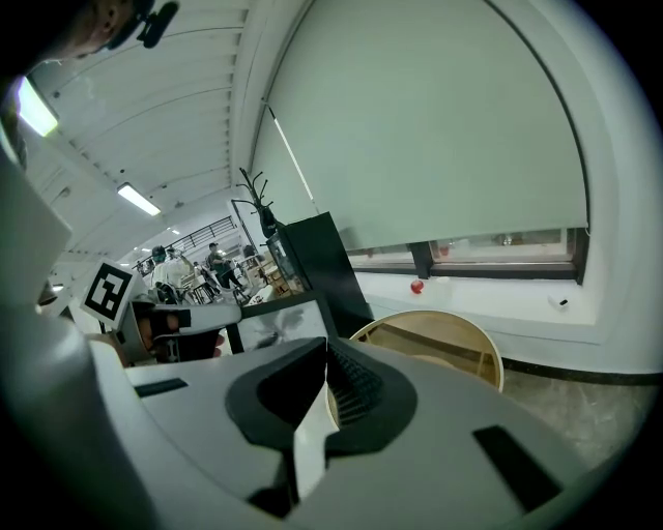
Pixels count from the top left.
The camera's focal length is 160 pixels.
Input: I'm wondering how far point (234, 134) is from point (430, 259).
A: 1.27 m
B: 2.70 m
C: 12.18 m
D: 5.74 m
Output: B
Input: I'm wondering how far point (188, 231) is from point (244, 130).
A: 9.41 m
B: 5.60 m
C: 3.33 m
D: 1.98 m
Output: B
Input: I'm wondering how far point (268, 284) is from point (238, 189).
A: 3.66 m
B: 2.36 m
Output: B
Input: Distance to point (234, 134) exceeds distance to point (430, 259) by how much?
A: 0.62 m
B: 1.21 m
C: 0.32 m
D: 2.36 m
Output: A
